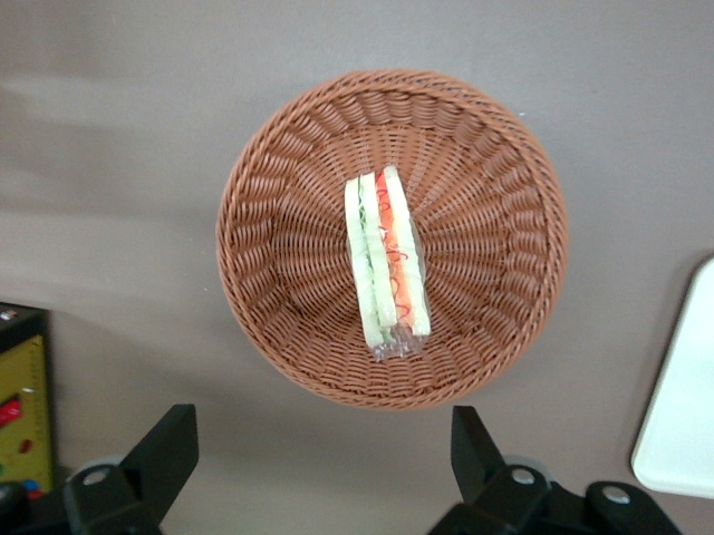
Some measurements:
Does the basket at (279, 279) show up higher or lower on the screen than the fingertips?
higher
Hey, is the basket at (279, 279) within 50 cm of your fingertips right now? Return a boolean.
true
